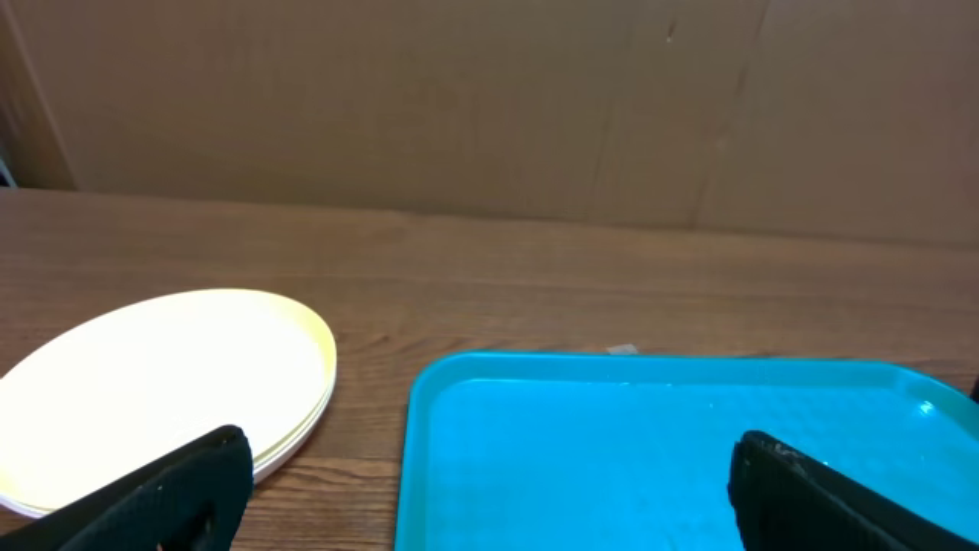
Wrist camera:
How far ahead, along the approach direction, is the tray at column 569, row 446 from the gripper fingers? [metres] 0.164 m
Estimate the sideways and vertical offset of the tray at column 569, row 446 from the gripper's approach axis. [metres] Right: 0.049 m, down: 0.161 m
